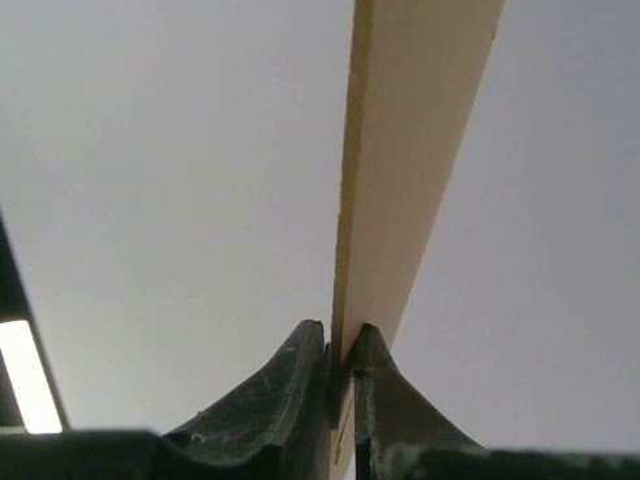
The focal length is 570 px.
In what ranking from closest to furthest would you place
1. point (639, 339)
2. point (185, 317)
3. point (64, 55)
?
point (639, 339), point (185, 317), point (64, 55)

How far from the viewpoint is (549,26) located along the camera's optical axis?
650 mm

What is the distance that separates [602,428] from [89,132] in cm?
82.1

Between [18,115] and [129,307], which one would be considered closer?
[129,307]

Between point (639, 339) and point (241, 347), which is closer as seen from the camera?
point (639, 339)

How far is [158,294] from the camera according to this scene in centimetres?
84.0

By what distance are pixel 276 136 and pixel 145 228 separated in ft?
0.824

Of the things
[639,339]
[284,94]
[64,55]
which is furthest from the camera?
[64,55]

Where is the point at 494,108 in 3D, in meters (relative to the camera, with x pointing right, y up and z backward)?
(0.213, 0.159, -0.680)

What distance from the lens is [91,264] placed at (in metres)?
0.893

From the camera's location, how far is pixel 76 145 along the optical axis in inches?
35.15

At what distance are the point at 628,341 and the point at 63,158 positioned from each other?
2.761 feet

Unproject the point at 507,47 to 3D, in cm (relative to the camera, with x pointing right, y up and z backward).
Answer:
(22.5, 22.9, -67.0)

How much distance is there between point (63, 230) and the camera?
0.915 metres

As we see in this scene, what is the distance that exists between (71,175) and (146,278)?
0.681ft

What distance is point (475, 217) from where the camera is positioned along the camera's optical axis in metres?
0.696

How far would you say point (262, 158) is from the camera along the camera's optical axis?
75.4 cm

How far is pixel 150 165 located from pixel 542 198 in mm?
538

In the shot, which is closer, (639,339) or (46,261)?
(639,339)

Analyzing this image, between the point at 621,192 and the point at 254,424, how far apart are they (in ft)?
2.157

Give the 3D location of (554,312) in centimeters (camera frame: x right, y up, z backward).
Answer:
(28.6, -8.8, -66.2)

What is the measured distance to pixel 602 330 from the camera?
0.641 m

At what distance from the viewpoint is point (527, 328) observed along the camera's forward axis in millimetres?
676
